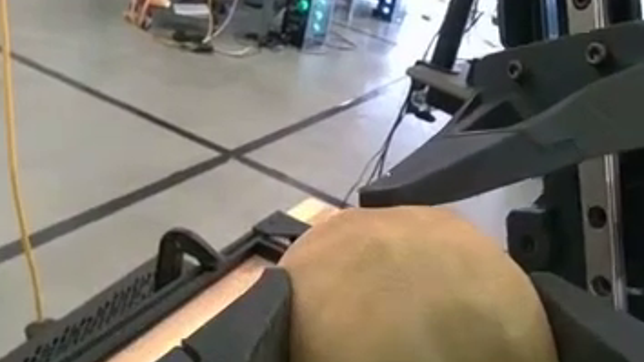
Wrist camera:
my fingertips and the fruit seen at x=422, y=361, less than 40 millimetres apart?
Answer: yes
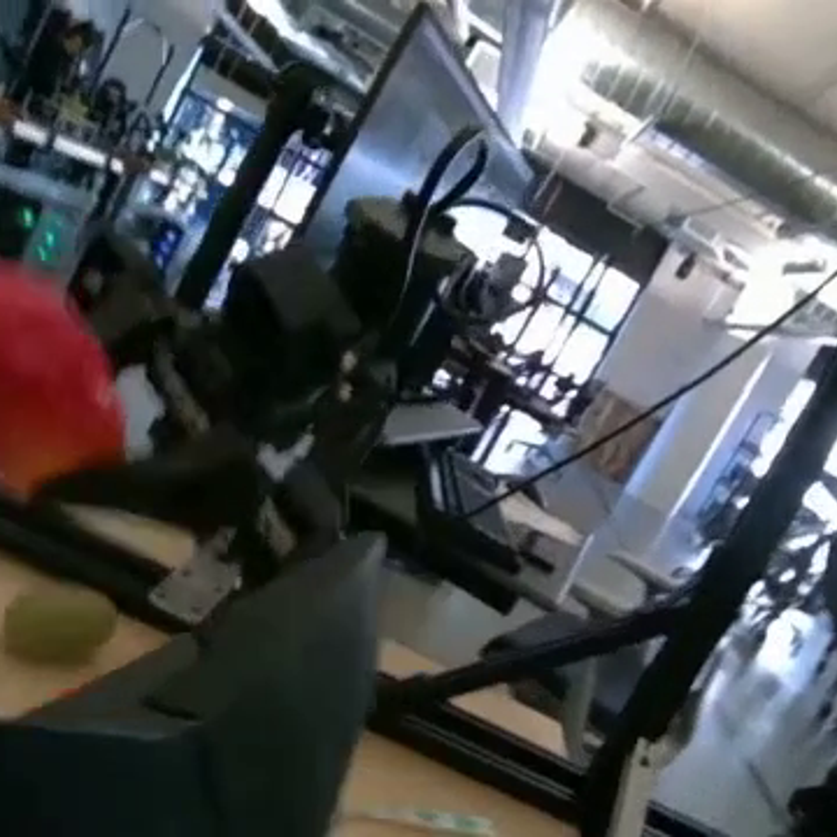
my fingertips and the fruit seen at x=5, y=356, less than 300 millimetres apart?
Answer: yes
